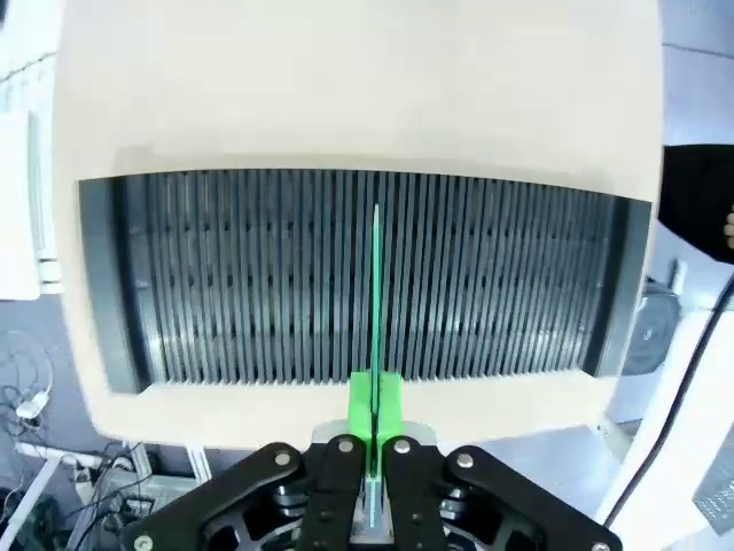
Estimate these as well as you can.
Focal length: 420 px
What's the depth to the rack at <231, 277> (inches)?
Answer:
12.1 inches.
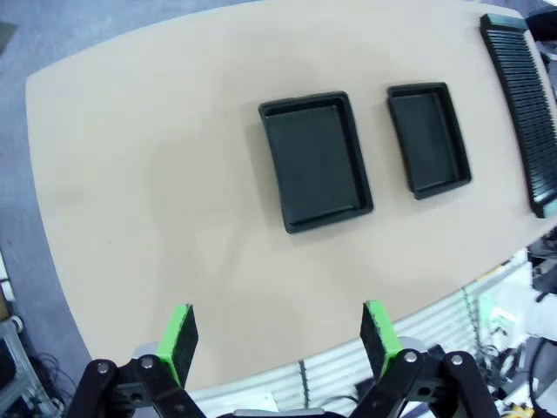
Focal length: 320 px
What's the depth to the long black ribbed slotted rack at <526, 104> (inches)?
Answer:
20.9 inches.
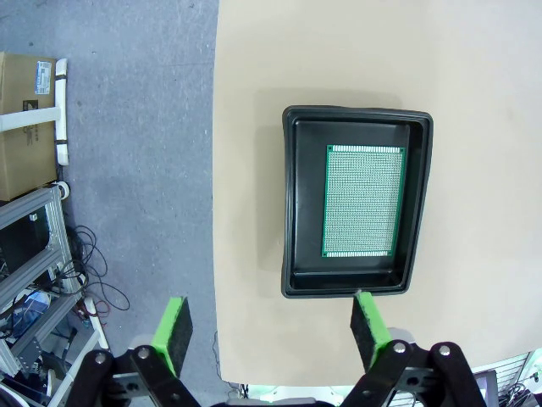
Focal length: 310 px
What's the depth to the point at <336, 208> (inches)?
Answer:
12.1 inches.
